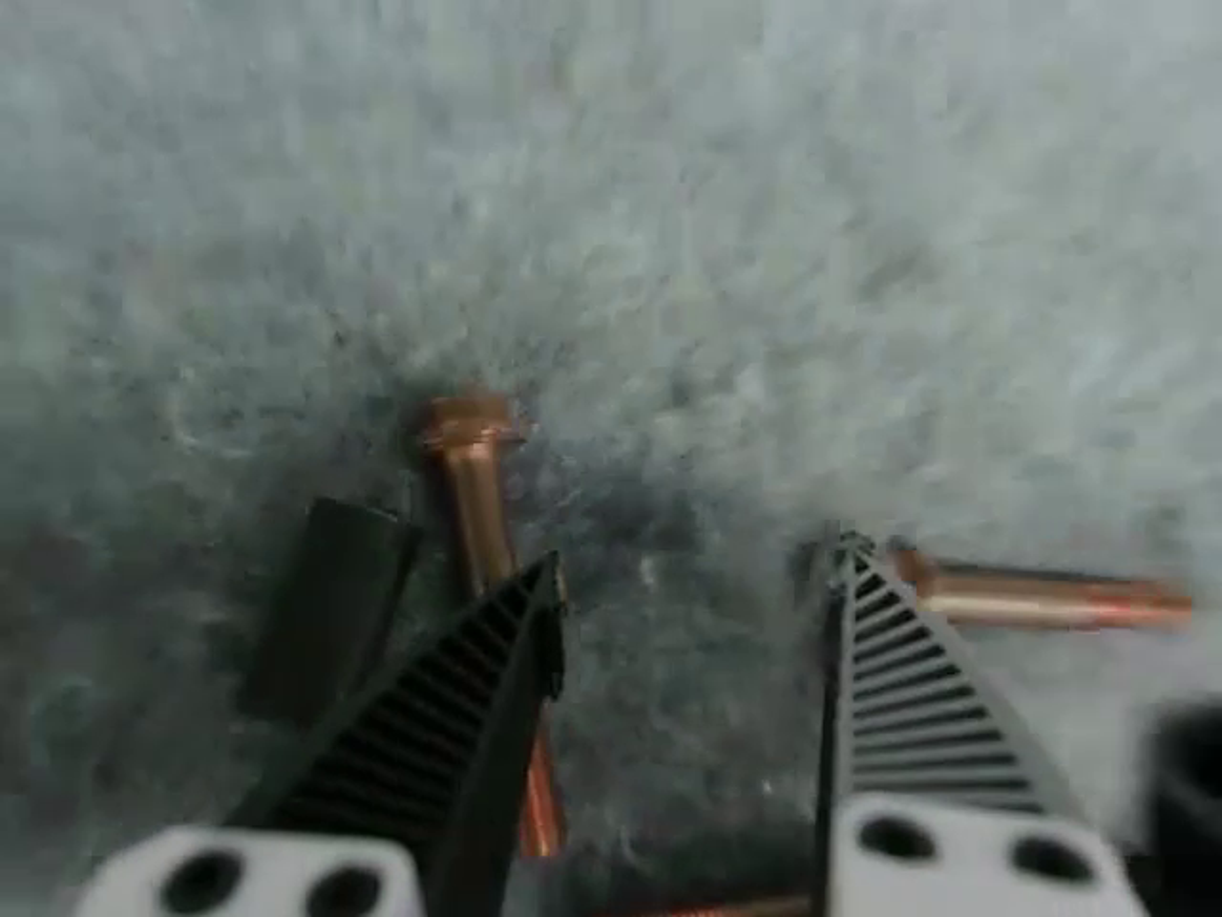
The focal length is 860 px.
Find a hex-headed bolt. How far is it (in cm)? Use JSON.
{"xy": [474, 497], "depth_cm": 13.9}
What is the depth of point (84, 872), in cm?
12.1
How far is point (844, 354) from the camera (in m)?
0.173
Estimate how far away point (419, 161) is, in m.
0.165
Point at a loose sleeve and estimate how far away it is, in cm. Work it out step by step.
Position in the image: (335, 608)
Endpoints: (288, 727), (370, 509)
Span in the image = sqrt((370 - 288)**2 + (727 - 509)**2) = 233 px
Actual span ~ 3.3 cm
Distance from the camera = focal length * actual span / span in the image = 860 * 3.3 / 233 = 12.2 cm
